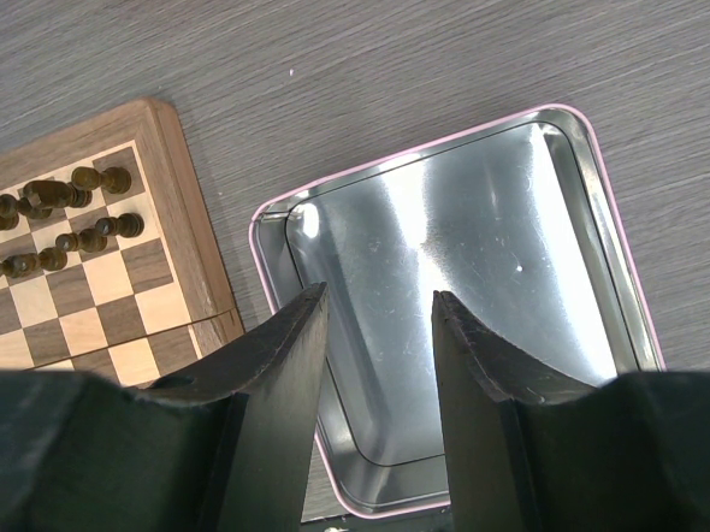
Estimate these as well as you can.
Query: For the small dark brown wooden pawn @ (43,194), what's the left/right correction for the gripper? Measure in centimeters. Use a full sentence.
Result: The horizontal offset in the image from the tool tip to the small dark brown wooden pawn @ (43,194) is 20 cm left.
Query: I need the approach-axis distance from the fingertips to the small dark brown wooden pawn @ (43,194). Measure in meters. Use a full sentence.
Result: To be level with the small dark brown wooden pawn @ (43,194), the gripper must still advance 0.12 m.
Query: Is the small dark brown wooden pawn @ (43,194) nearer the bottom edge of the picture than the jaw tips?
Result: No.
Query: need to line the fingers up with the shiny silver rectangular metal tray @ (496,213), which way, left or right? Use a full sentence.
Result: Aligning the TCP with the shiny silver rectangular metal tray @ (496,213) requires a shift to the right.
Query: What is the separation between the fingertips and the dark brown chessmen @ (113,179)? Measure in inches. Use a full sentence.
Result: From the fingertips, the distance to the dark brown chessmen @ (113,179) comes to 9 in.
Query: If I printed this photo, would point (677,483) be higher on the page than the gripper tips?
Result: No.
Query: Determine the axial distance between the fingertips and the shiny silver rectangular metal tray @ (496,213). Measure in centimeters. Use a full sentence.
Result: Counting only the direction the gripper points, the shiny silver rectangular metal tray @ (496,213) is ahead of the jaw tips by 11 cm.
